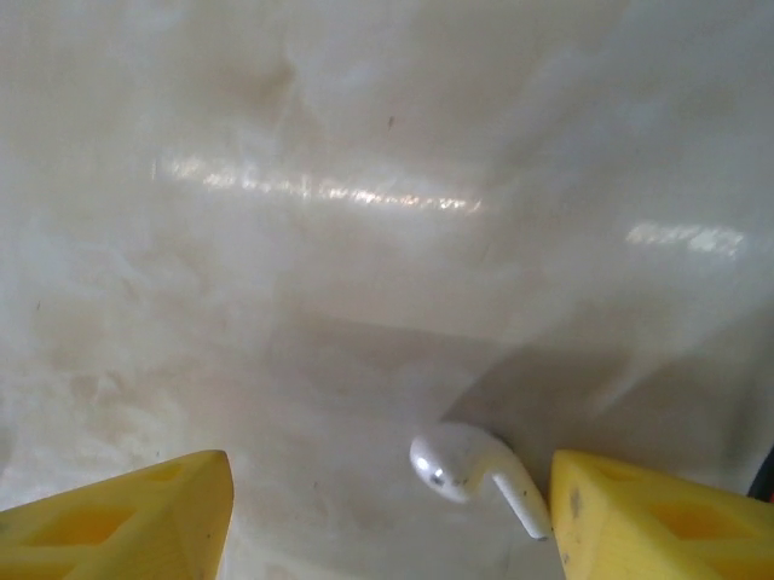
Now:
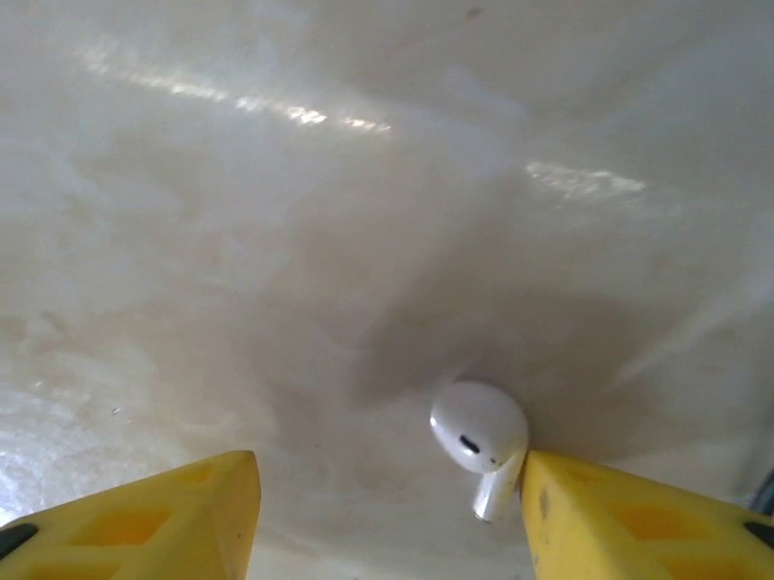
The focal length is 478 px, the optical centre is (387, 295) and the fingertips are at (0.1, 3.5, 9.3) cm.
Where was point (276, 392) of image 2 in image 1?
[278, 435]
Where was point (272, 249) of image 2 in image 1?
[266, 314]
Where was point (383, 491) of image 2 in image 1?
[377, 529]
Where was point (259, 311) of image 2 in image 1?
[259, 365]
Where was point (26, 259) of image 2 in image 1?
[96, 330]
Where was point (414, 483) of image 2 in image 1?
[402, 522]
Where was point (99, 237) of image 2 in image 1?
[144, 311]
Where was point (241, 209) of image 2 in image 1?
[241, 283]
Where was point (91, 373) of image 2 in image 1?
[141, 422]
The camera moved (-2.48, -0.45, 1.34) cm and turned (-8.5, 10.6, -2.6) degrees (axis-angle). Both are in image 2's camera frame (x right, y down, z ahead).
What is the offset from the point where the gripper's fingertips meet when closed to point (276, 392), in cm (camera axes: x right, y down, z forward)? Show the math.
Same point in image 1: (278, 435)
Lens distortion: small
Without the rotation = (278, 435) rotated by (8.5, -10.6, 2.6) degrees = (180, 360)
Parallax in x = 180 − 276 = -96 px
Pixels from centre = 180 − 387 = -207 px
Depth = (focal length × move right − pixels from centre × move ahead) / parallax = (478 × (-2.48) − (-207) × 1.34) / (-96) = (-1185.44 − (-277.38)) / (-96) = -908.06 / (-96) = 9.5 cm
Right of the camera = (x − centre x) × depth / focal length = (276 − 387) × 9.5 / 478 = -2.2 cm
Down from the camera = (y − centre y) × depth / focal length = (392 − 295) × 9.5 / 478 = 1.9 cm
From the fingertips = (right, down, depth) − fingertips = (-2.2, 1.9, 9.5) − (0.1, 3.5, 9.3) = (-2.3, -1.6, 0.2) cm
Between the fingers? maybe
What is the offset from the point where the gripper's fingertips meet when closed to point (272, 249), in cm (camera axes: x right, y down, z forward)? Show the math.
Same point in image 1: (266, 314)
Lens distortion: small
Without the rotation = (266, 314) rotated by (8.5, -10.6, 2.6) degrees = (166, 233)
Parallax in x = 166 − 272 = -106 px
Pixels from centre = 166 − 387 = -221 px
Depth = (focal length × move right − pixels from centre × move ahead) / parallax = (478 × (-2.48) − (-221) × 1.34) / (-106) = (-1185.44 − (-296.14)) / (-106) = -889.3 / (-106) = 8.4 cm
Right of the camera = (x − centre x) × depth / focal length = (272 − 387) × 8.4 / 478 = -2.0 cm
Down from the camera = (y − centre y) × depth / focal length = (249 − 295) × 8.4 / 478 = -0.8 cm
From the fingertips = (right, down, depth) − fingertips = (-2.0, -0.8, 8.4) − (0.1, 3.5, 9.3) = (-2.1, -4.3, -0.9) cm
Between the fingers? no
